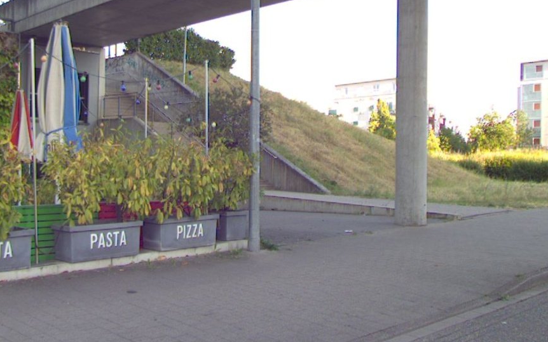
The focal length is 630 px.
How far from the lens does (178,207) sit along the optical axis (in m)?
8.62

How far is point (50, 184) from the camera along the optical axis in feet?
23.1

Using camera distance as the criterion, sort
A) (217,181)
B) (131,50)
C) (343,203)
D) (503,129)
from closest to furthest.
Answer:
(217,181) < (343,203) < (131,50) < (503,129)

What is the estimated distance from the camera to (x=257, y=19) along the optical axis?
8953mm

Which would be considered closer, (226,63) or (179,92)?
(179,92)

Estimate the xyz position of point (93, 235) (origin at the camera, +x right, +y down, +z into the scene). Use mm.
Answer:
(-2121, 727, 7221)

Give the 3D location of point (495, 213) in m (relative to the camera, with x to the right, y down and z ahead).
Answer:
(4.84, 0.90, 14.72)

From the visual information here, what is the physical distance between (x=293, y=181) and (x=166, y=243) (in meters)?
13.2

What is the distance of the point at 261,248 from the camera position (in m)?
8.98

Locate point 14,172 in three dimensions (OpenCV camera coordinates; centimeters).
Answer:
(-276, 2, 645)

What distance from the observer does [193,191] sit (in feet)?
28.6

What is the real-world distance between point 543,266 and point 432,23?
603 cm

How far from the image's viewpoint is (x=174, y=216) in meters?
8.56

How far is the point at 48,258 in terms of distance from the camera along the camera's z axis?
23.6 feet

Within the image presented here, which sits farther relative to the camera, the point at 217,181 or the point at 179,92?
the point at 179,92

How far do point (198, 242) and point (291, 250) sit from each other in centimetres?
139

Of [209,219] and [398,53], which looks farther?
[398,53]

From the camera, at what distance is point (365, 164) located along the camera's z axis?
2564 cm

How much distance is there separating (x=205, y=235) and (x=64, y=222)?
79.9 inches

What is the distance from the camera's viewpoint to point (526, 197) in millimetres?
19628

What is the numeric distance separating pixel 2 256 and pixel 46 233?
99 cm

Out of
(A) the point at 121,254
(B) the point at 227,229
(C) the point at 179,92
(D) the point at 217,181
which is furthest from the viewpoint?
(C) the point at 179,92

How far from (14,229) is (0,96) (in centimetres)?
1518
